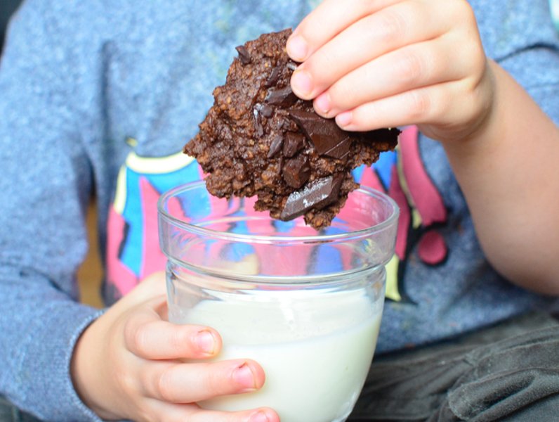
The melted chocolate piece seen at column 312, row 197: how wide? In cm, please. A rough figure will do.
1cm
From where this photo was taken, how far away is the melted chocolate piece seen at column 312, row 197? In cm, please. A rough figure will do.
35cm
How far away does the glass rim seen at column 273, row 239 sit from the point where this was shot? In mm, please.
338mm
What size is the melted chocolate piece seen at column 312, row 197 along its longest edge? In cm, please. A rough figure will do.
3cm
